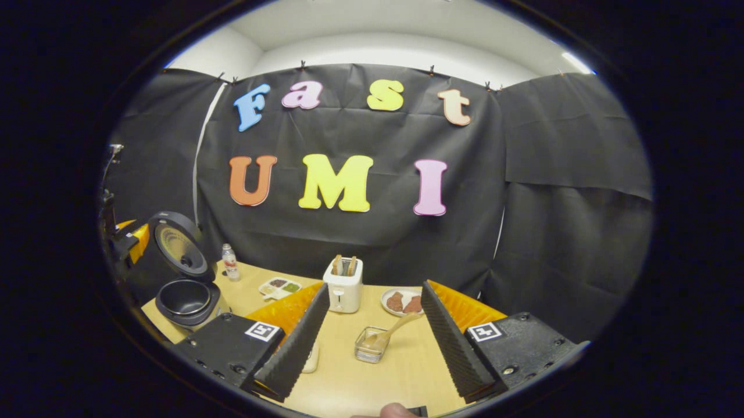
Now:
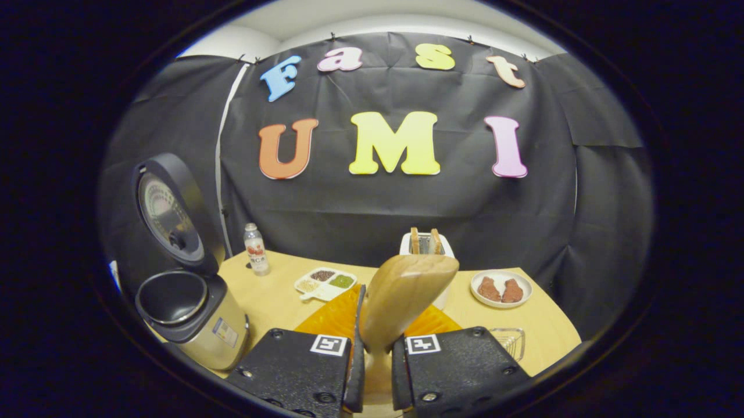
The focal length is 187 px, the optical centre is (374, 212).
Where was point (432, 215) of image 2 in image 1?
[360, 243]
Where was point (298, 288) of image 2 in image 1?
[261, 291]
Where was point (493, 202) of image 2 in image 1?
[412, 233]
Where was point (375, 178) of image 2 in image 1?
[318, 212]
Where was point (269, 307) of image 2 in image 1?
[242, 303]
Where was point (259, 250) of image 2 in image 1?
[233, 263]
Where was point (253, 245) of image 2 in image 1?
[228, 259]
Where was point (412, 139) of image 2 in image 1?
[350, 181]
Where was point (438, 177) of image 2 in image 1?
[368, 214]
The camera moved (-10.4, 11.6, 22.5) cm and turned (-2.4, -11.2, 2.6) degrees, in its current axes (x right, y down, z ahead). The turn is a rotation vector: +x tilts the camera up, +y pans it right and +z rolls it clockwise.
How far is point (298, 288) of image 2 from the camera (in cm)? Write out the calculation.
In image 1: (261, 291)
Lens distortion: too large to triangulate
Depth ≈ 45.3 cm
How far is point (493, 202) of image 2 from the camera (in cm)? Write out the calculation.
In image 1: (412, 233)
Lens distortion: too large to triangulate
Depth ≈ 63.4 cm
